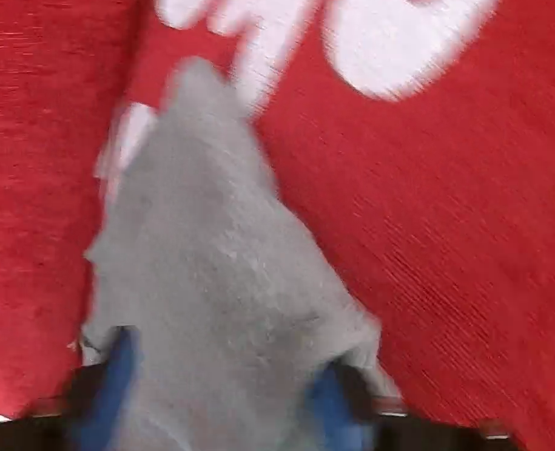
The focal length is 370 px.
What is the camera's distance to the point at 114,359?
8.8 cm

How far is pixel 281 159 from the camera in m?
0.15

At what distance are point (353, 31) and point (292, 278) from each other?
0.09m

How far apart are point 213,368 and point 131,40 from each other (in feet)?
0.77

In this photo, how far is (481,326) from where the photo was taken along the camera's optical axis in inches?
4.02

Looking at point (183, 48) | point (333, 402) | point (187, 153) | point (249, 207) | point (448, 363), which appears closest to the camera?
point (333, 402)

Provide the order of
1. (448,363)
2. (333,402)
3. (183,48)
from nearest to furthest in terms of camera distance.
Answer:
(333,402)
(448,363)
(183,48)

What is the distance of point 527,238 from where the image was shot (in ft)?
0.30

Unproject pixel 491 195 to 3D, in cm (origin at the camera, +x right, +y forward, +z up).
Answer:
(6.5, 9.9, 0.9)

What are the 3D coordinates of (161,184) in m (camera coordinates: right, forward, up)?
(-0.059, 0.185, 0.021)

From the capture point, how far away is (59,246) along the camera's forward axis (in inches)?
11.71

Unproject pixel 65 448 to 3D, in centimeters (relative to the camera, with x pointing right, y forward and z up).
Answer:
(-4.3, 5.9, -4.7)

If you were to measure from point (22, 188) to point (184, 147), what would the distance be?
0.517ft

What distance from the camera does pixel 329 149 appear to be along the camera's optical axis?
0.14 metres

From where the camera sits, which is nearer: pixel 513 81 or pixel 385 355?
pixel 513 81

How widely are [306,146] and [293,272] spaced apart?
0.05 metres

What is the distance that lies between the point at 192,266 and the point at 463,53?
0.433 ft

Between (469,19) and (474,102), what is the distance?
27 millimetres

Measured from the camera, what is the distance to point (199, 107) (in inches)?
6.58

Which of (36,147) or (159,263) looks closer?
(159,263)

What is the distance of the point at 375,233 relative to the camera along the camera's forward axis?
0.13 metres

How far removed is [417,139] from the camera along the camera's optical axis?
0.374ft

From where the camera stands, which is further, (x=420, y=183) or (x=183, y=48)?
(x=183, y=48)
